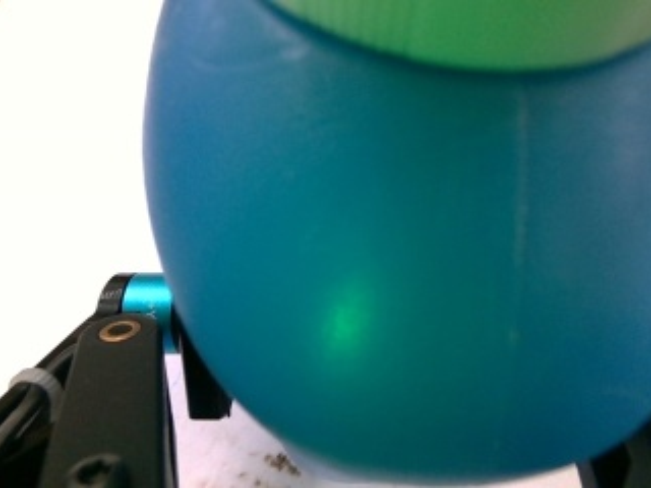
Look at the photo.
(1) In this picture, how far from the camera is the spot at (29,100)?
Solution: The camera is separated from the spot at (29,100) by 274 mm.
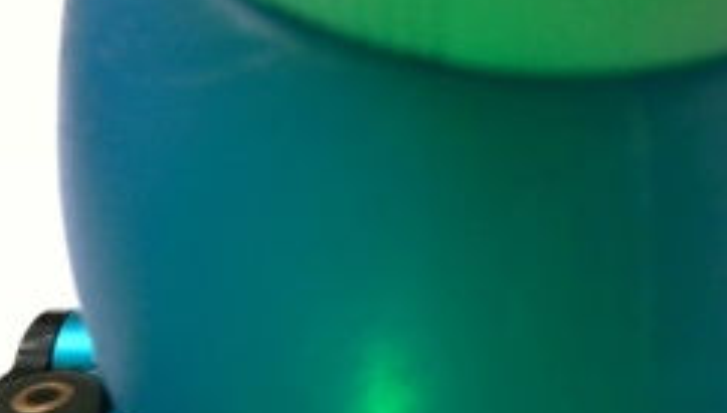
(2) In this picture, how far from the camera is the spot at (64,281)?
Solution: The camera is separated from the spot at (64,281) by 207 mm.
